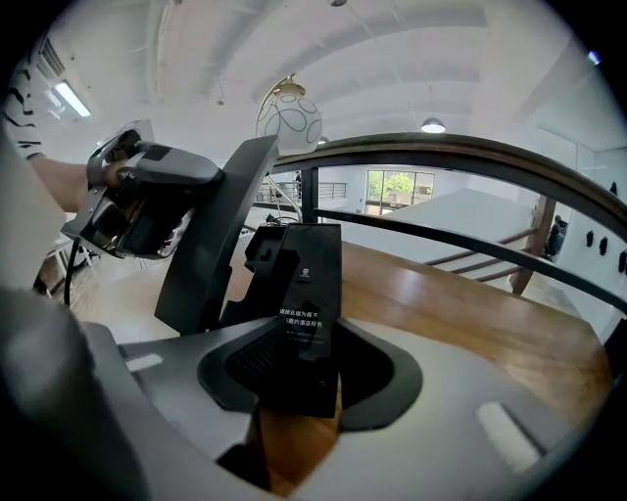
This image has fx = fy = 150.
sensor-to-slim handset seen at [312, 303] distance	10.9cm
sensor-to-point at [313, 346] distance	9.5cm
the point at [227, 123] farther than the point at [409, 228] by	270.4cm
